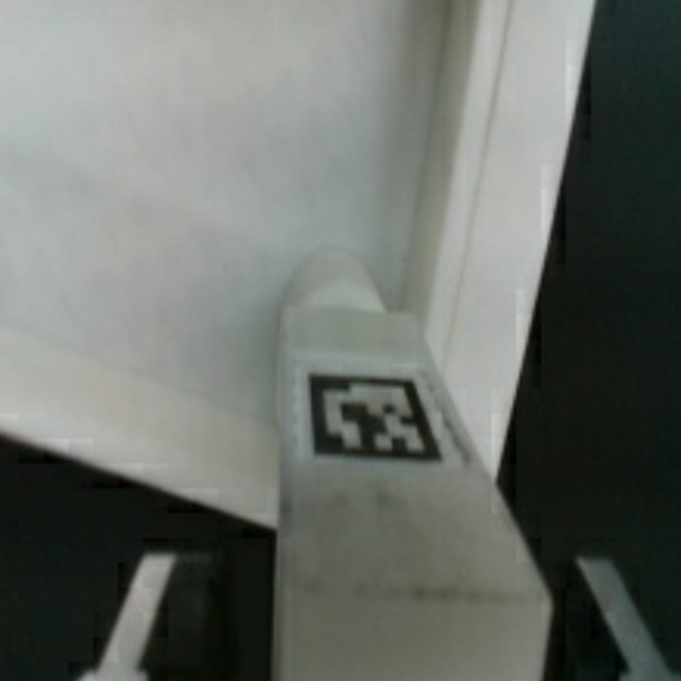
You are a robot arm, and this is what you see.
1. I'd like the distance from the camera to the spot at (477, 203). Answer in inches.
Around 4.8 in
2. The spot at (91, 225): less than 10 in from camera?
Yes
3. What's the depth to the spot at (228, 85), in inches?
Around 5.4 in
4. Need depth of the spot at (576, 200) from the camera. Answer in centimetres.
Around 15.5 cm
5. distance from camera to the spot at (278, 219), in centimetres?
Around 14.4 cm
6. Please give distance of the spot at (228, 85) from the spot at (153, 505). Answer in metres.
Around 0.076 m
